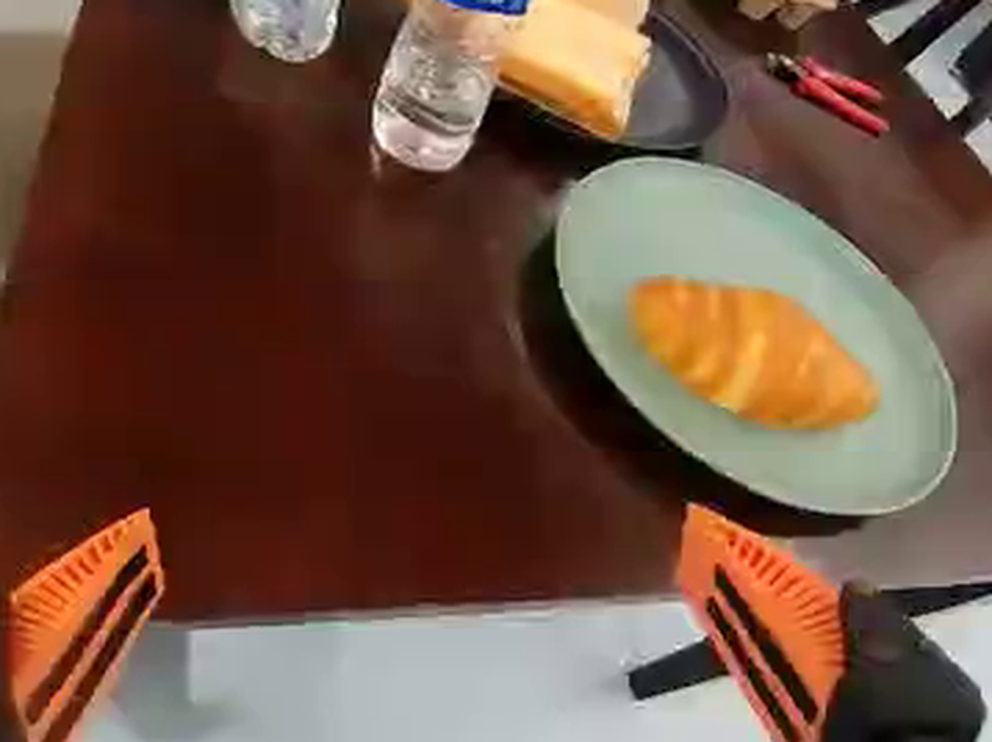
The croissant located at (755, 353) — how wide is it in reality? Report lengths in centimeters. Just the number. 6.9
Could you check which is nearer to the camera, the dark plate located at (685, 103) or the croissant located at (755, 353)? croissant
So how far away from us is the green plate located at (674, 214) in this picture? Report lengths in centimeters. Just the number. 42.7
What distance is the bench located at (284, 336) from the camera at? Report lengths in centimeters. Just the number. 30.3
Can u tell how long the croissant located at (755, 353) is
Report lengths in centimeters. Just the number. 13.5
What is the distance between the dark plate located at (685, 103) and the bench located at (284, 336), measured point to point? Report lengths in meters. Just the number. 0.402
